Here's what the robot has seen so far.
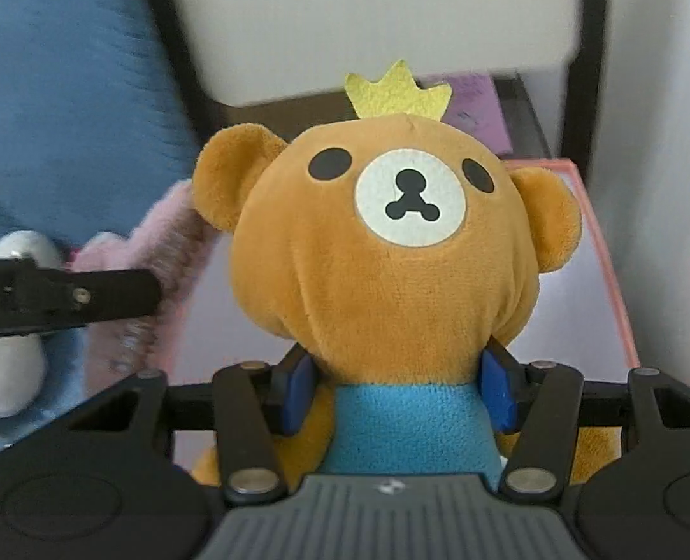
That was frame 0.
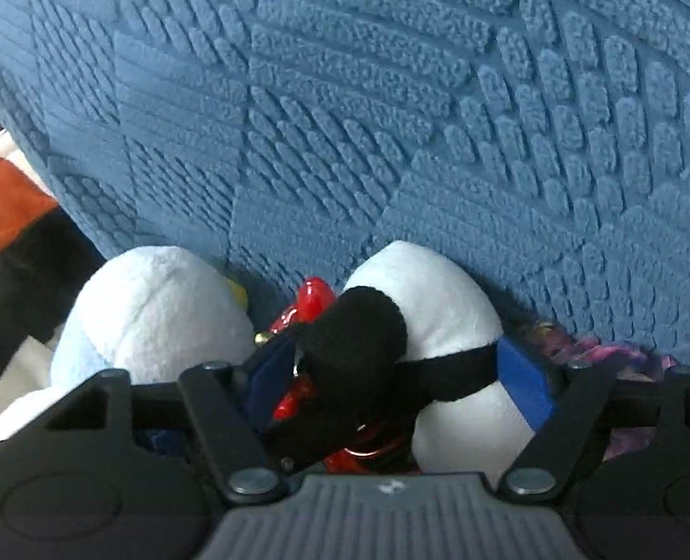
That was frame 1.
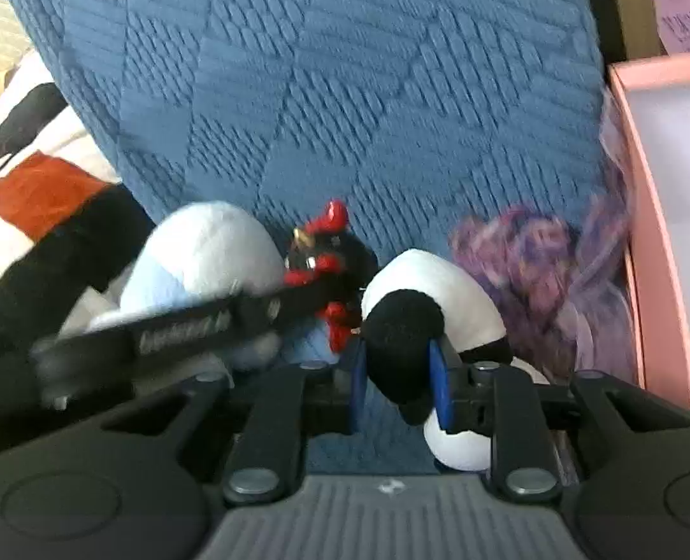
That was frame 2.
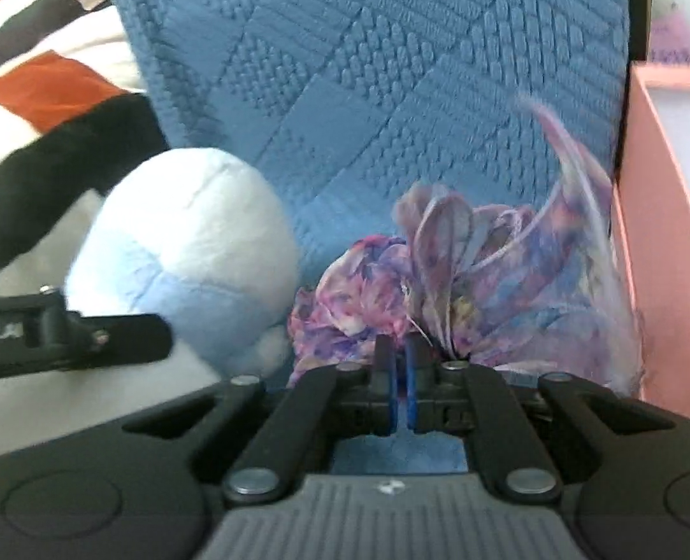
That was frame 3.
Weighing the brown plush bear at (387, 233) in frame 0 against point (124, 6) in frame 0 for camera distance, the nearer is the brown plush bear at (387, 233) in frame 0.
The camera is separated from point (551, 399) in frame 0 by 8 centimetres.
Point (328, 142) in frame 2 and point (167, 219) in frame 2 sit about 13 centimetres from each other.
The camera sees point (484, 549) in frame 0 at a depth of 5 centimetres.
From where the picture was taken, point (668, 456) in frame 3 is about 5 centimetres away.
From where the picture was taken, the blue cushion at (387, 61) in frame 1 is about 11 centimetres away.
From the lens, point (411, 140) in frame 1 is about 12 centimetres away.
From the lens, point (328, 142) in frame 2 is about 25 centimetres away.
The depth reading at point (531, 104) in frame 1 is 10 centimetres.
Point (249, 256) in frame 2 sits 31 centimetres from the camera.
